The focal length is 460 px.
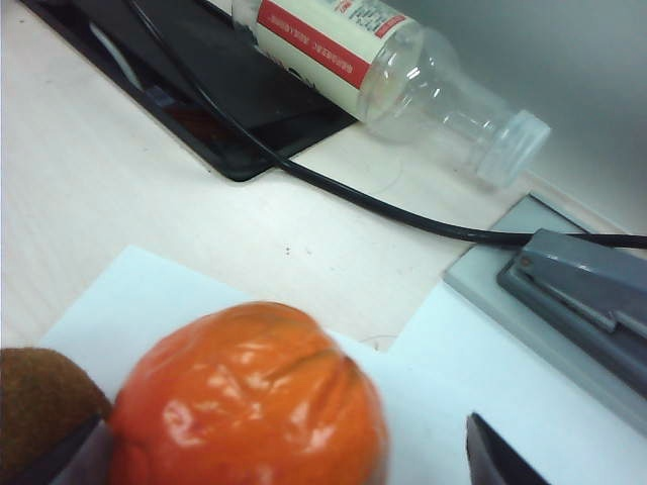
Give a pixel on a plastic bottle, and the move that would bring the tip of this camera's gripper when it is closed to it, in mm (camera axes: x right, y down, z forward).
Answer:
[389, 60], offset (42, -136, 155)

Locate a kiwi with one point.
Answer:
[39,403]

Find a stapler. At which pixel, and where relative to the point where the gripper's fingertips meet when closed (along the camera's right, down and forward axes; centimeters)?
(586, 293), offset (12.0, -1.5, 10.3)

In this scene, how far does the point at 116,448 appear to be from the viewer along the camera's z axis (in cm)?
8.8

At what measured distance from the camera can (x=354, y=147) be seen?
28.2cm

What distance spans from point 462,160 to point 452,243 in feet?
0.184

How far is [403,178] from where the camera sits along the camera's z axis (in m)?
0.270

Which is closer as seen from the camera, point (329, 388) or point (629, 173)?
point (329, 388)

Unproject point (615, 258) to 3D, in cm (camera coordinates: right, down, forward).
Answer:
(12.1, 0.7, 19.6)

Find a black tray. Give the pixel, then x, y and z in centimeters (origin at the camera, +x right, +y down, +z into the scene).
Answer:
[219, 98], at (-6.5, -8.4, 27.3)

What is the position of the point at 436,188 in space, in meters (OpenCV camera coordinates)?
(0.062, -0.031, 0.269)

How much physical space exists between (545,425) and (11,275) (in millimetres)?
229

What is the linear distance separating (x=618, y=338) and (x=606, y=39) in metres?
0.141

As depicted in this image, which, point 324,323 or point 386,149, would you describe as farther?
point 386,149

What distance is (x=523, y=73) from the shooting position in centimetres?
25.8

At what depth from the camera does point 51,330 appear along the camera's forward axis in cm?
18.2

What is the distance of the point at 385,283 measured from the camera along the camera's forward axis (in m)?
0.220

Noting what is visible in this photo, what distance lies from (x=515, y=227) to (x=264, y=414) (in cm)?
20.8

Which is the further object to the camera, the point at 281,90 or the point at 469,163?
the point at 281,90

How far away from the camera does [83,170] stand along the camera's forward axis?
23.8 cm

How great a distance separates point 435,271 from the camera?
0.230 meters
